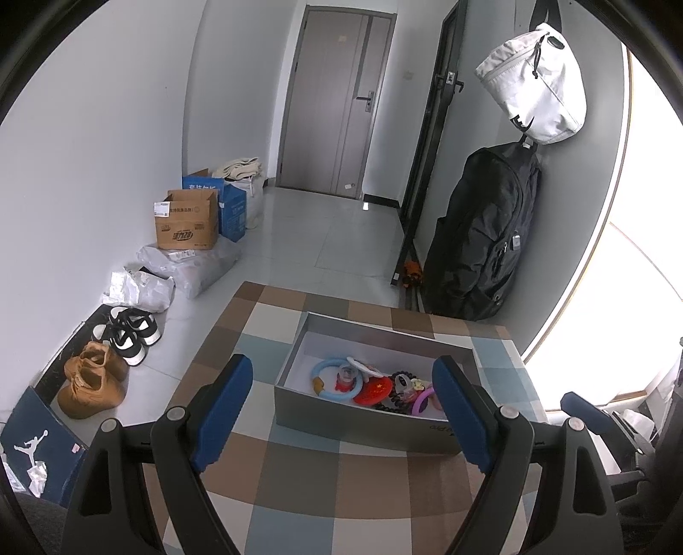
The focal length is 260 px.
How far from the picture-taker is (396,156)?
86.76 inches

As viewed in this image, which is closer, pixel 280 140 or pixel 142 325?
pixel 142 325

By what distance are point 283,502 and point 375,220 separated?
82.25 inches

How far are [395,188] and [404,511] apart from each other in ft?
8.423

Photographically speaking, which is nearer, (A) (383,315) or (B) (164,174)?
(A) (383,315)

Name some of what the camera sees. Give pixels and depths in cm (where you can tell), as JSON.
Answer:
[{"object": "red disc", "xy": [376, 391], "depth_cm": 24.7}, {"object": "desk", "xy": [299, 478], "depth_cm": 17.7}, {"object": "light blue ring", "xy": [327, 379]}, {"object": "jewelry box", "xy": [363, 421], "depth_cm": 18.8}]

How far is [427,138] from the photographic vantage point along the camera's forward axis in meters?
1.762

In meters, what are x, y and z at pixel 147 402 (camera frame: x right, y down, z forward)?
(-0.554, 0.317, 0.553)

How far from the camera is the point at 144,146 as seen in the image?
0.714 metres

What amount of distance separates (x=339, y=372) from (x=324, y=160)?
2432 mm

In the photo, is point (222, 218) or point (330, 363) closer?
point (330, 363)

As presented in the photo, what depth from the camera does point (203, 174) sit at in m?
1.235

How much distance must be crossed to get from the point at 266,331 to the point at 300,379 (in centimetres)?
8.3

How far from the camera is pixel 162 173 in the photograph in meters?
0.891

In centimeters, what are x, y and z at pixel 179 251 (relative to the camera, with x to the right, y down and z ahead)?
(-68.0, -16.8, 95.4)

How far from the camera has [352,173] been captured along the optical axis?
234.8 cm

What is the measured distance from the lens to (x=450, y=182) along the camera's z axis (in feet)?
3.489

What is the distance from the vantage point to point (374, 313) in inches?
15.15
